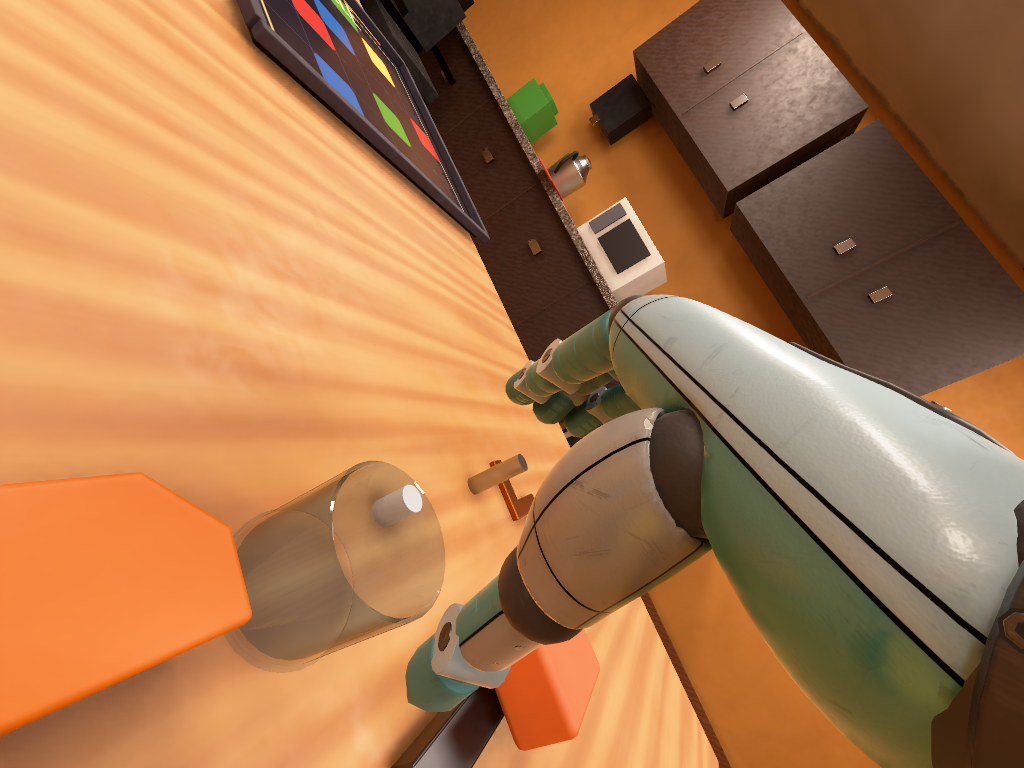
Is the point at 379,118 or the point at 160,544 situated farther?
the point at 379,118

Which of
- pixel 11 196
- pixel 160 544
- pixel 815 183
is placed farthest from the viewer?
pixel 815 183

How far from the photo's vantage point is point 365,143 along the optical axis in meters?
0.647

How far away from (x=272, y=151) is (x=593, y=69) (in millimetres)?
4599

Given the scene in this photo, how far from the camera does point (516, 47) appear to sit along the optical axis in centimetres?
432.1

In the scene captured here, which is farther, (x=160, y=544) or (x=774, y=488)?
(x=160, y=544)

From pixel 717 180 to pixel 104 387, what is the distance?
3.579 meters

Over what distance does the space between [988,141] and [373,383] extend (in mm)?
3945

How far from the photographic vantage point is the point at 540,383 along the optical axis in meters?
0.202

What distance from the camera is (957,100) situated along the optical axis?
2.595m

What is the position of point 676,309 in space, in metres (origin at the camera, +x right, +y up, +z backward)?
(0.044, 0.020, -0.114)

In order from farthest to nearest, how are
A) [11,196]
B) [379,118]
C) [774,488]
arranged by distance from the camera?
1. [379,118]
2. [11,196]
3. [774,488]

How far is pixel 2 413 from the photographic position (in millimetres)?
158

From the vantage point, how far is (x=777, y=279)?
293.3 centimetres

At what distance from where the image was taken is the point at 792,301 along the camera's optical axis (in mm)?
2884

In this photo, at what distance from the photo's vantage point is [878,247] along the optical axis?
2608mm

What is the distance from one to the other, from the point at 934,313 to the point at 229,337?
3.456 metres

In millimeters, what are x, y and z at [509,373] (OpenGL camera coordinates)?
(-4, 18, -721)

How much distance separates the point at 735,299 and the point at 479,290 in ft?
10.469

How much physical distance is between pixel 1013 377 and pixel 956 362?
75.8cm

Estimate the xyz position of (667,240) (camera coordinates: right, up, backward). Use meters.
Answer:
(1.311, 1.210, -3.610)

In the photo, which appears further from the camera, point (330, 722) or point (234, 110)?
point (234, 110)

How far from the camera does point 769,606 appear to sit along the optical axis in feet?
0.201
